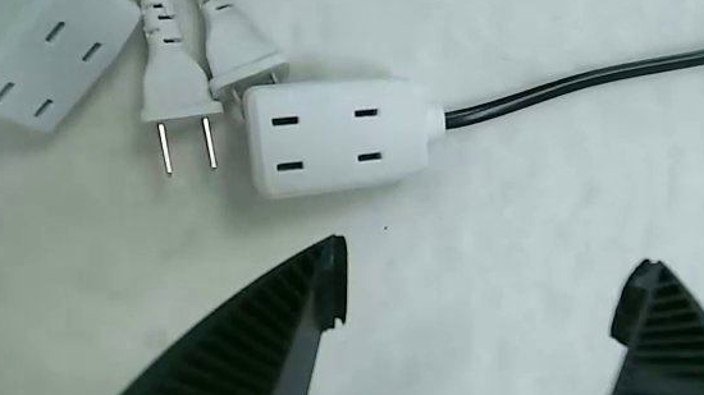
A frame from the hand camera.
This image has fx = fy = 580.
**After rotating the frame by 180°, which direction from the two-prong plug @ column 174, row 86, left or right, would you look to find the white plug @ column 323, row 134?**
left

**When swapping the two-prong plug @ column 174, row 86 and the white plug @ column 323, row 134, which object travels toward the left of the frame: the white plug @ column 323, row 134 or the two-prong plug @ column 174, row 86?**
the white plug

